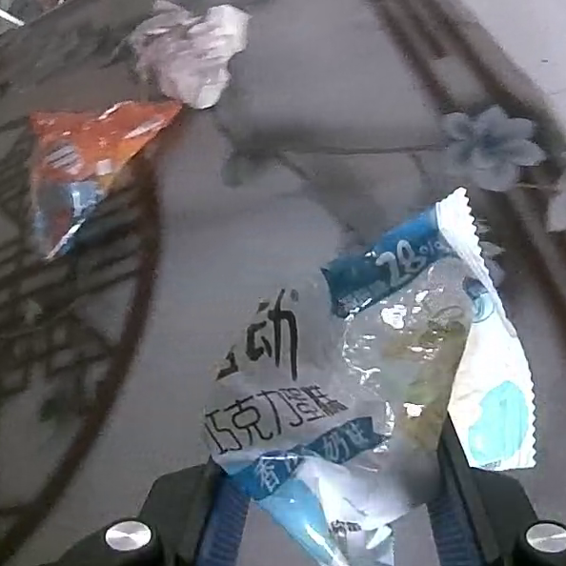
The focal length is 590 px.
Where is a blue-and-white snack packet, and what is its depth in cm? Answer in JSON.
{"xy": [347, 371], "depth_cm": 9.9}
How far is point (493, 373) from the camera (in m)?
0.111
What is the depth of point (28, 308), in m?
0.337
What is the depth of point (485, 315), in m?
0.110
